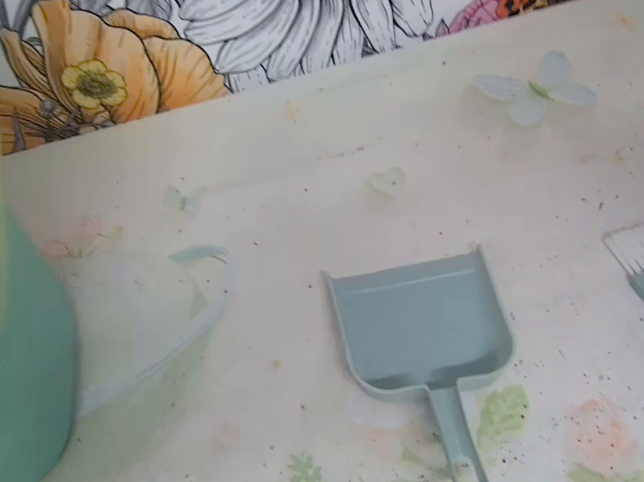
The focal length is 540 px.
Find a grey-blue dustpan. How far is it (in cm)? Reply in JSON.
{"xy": [421, 317], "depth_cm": 43.0}
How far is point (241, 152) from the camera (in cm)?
55.0
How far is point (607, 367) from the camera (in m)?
0.392
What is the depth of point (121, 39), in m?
0.542
